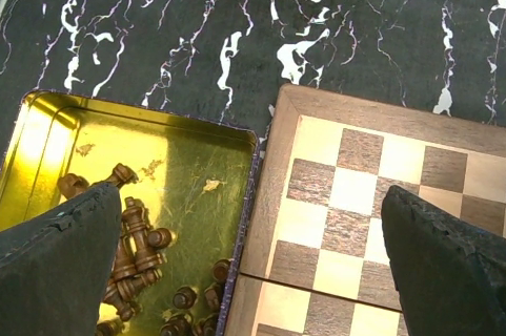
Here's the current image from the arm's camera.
Q1. Which side of the fingers is the gold tray near <77, 135> on, and how far over, in inches?
A1. left 5.6

Q2. how far do the fingers have to go forward to get to the gold tray near <77, 135>
Report lengths in inches. Leave out the unit.
A2. 6.1

